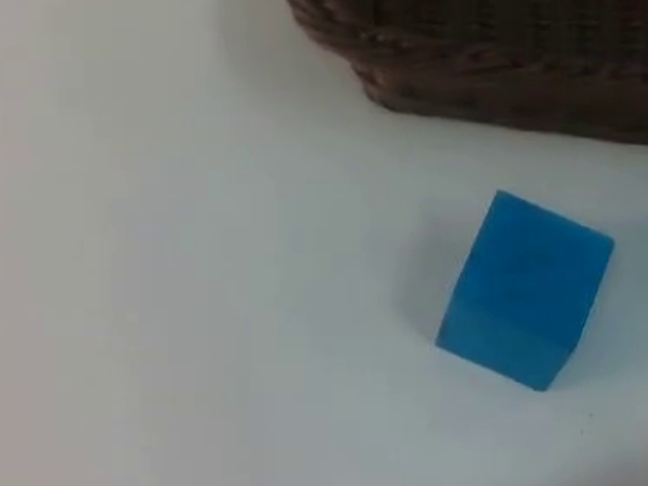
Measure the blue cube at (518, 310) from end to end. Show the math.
Real span ≈ 6.5 cm
Edges: (493, 369), (559, 215)
Apparent span = √((559 - 493)² + (369 - 215)²) = 168 px
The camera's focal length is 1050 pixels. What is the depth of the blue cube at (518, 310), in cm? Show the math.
Distance from the camera = focal length × real span / apparent span = 1050 × 6.5 / 168 = 40.6 cm
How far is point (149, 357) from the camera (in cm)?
39.7
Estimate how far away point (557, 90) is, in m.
0.41
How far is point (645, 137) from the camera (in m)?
0.47
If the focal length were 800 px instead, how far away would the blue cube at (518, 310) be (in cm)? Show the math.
Distance from the camera = focal length × real span / apparent span = 800 × 6.5 / 168 = 31.0 cm
